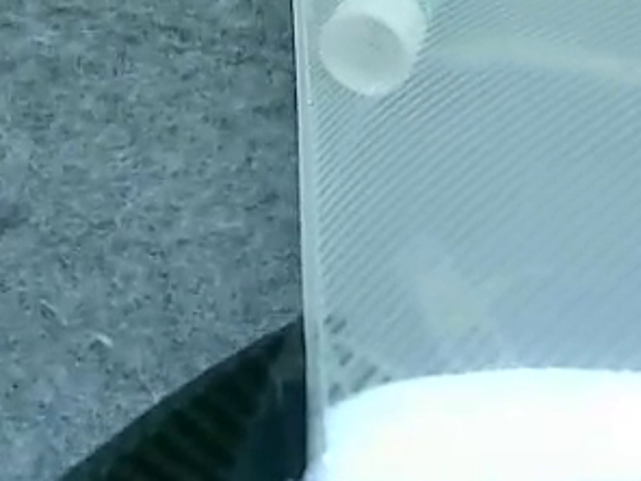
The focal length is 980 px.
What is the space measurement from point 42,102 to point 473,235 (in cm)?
12.6

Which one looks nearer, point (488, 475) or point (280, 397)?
point (488, 475)

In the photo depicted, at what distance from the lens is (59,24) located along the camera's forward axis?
0.273 metres

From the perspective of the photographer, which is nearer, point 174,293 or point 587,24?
point 587,24

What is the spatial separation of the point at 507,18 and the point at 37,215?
5.49 inches

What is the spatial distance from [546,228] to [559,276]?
0.012 meters

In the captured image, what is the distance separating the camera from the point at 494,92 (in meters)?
0.245

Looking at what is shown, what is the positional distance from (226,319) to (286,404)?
0.151m

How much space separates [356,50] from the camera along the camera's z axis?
245 mm

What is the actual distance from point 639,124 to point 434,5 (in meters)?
0.059

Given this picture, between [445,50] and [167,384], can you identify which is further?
[167,384]

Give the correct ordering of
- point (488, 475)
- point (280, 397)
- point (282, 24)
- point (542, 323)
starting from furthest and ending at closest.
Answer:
point (282, 24) > point (542, 323) > point (280, 397) > point (488, 475)

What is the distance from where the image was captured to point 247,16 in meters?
0.269

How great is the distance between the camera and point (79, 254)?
0.907 feet

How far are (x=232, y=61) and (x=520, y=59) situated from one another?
79 millimetres

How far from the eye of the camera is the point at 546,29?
9.61 inches

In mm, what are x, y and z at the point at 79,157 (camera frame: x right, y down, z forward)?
(-68, -23, 275)

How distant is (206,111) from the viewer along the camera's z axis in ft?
0.889

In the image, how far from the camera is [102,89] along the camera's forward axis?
0.896ft

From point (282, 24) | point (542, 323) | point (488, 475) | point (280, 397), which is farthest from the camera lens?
point (282, 24)

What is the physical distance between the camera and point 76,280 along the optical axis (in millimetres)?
277

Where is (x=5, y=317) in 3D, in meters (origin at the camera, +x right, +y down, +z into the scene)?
(-0.089, 0.022, 0.279)

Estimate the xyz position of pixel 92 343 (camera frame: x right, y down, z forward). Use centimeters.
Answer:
(-6.4, 2.9, 27.8)
